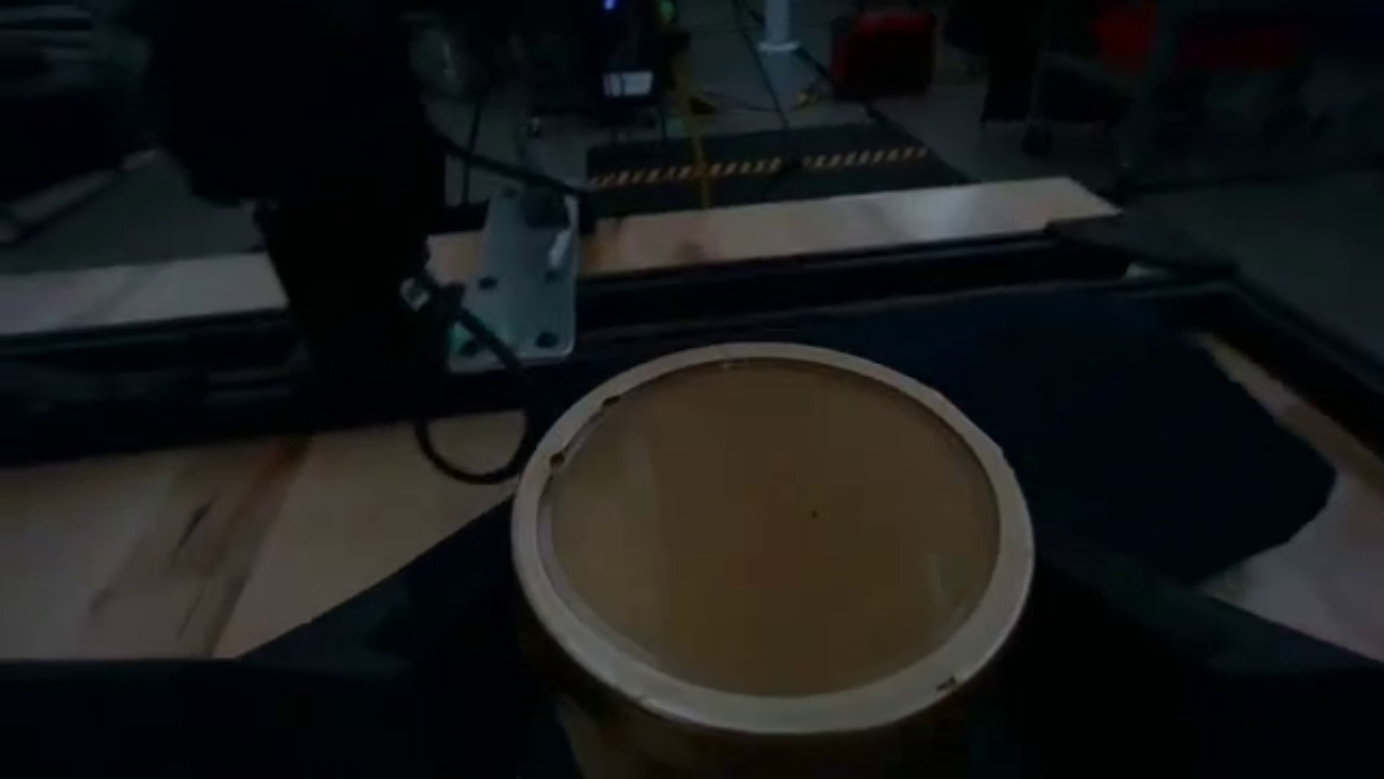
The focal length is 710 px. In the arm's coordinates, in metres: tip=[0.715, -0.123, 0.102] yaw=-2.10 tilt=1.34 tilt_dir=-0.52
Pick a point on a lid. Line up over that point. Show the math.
Lid: at (775, 531)
Spot straight below the gripper: (767, 512)
Error right in the image ≈ 0.001 m
Error up in the image ≈ -0.015 m
Image right, in the arm's axes = (cos(yaw), sin(yaw)) = (cos(-2.10), sin(-2.10)) = (-0.505, -0.863)
Image up, in the arm's axes = (-sin(yaw), cos(yaw)) = (0.863, -0.505)
Move = error right * image right + error up * image up = 0.001 * (-0.505, -0.863) + (-0.015) * (0.863, -0.505) = (-0.013, 0.007) m
Target = tip + move = (0.715, -0.123) + (-0.013, 0.007) = (0.702, -0.116) m
Length of the move = sqrt((-0.013)^2 + 0.007^2) = 0.015 m
Lined up already (within 0.02 m)? 0.015 < 0.02, so yes
